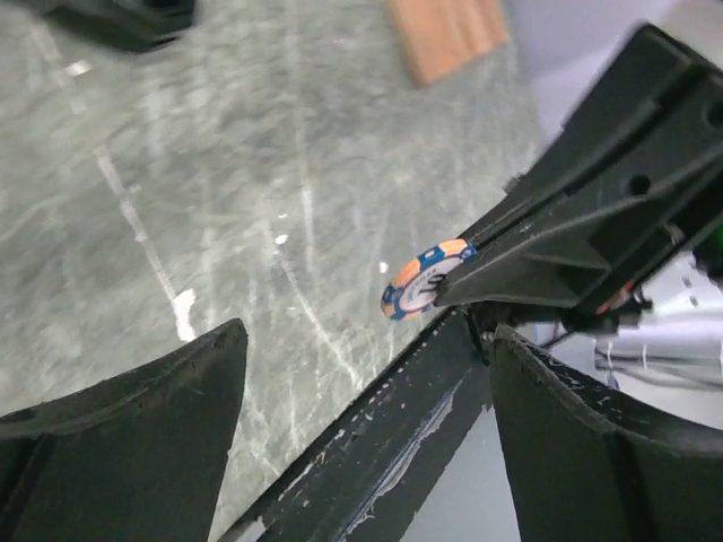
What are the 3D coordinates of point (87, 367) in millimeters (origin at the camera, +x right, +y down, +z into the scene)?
(-129, 46, 235)

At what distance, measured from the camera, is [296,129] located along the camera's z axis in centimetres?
34.3

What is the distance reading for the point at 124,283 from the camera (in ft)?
0.824

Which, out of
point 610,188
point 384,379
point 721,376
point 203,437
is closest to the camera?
point 203,437

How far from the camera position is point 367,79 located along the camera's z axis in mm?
407

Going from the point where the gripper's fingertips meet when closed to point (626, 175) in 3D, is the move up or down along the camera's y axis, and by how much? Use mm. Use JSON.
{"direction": "up", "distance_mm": 52}

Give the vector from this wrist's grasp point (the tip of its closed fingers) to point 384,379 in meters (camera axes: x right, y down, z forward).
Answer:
(0.017, 0.071, 0.249)

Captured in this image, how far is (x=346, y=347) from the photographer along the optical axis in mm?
365

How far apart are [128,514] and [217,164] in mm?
242

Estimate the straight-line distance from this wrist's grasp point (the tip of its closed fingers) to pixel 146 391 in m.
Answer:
0.072

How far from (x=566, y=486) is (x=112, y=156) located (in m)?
0.251

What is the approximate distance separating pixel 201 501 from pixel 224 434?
0.058ft

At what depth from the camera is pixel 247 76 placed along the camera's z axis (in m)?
0.316

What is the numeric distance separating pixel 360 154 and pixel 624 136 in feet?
0.813

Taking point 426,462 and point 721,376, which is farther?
point 721,376

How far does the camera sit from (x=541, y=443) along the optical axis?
0.096 meters

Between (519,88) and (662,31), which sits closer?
(662,31)

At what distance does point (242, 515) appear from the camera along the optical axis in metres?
0.292

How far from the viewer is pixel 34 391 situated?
21.9 centimetres

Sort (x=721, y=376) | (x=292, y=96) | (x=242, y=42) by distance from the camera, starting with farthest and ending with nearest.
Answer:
(x=721, y=376)
(x=292, y=96)
(x=242, y=42)

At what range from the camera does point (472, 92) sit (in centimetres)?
54.5

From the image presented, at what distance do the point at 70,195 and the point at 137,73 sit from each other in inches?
3.00

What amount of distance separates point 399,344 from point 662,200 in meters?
0.267

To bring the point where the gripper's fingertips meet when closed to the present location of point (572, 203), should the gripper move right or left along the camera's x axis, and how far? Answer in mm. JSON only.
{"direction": "right", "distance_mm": 73}

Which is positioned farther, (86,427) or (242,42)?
(242,42)

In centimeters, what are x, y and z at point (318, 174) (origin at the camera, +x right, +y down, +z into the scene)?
(-3.1, -7.0, 35.6)

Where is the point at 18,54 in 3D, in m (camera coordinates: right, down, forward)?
(-0.152, -0.096, 0.224)
